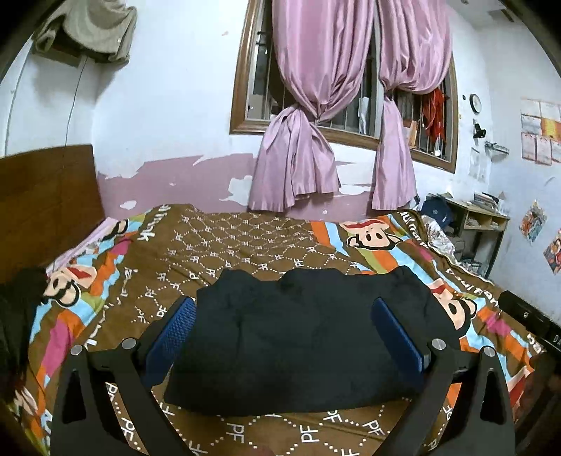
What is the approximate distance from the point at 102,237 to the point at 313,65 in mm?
1387

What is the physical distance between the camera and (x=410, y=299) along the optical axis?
0.374m

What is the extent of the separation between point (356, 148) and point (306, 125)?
1.141ft

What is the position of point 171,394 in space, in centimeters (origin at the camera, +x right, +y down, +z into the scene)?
(-15.4, 22.0, 21.0)

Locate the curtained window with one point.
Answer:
(346, 101)

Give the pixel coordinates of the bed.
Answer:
(223, 237)

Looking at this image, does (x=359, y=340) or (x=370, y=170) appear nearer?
(x=359, y=340)

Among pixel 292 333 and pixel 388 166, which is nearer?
pixel 292 333

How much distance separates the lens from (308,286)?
0.374 m

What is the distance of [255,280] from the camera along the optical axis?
42.9 centimetres

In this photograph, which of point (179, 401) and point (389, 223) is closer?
point (179, 401)

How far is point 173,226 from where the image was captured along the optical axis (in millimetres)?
774

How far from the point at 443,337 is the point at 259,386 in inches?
13.65

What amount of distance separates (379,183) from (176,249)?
1.170m

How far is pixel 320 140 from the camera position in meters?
1.079

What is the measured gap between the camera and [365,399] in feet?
0.733

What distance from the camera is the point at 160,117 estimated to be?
2.946 ft

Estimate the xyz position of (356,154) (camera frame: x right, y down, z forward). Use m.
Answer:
(0.449, -0.494, 1.170)

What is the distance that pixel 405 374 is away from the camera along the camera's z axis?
6.3 cm
